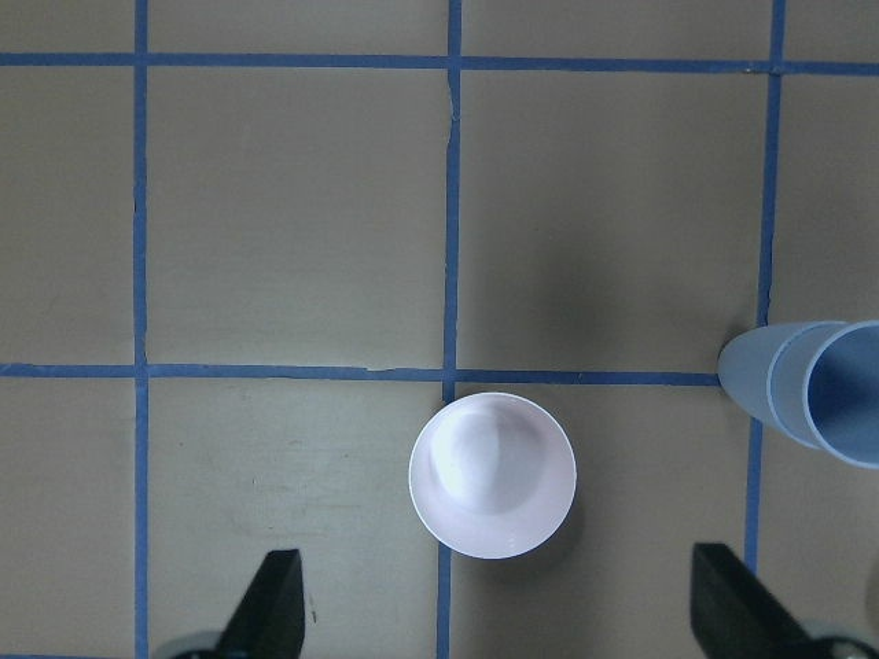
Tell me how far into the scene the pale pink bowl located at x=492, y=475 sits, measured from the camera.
48.5cm
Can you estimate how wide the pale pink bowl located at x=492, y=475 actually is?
11.8cm
